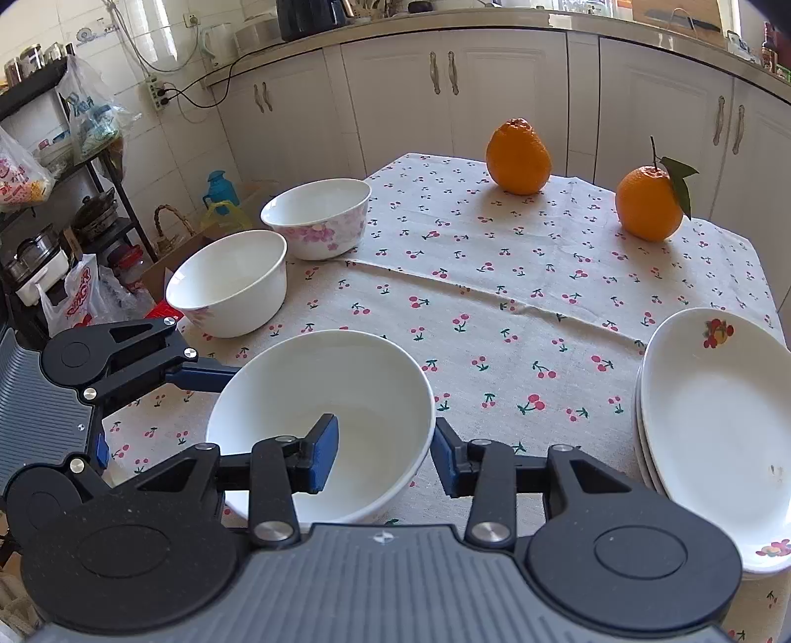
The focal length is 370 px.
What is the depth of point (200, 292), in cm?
31.0
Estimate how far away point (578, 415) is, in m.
0.204
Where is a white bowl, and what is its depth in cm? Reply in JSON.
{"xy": [330, 219], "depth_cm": 30.9}
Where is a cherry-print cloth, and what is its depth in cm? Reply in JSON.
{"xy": [528, 306], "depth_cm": 27.2}
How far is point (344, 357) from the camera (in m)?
0.179
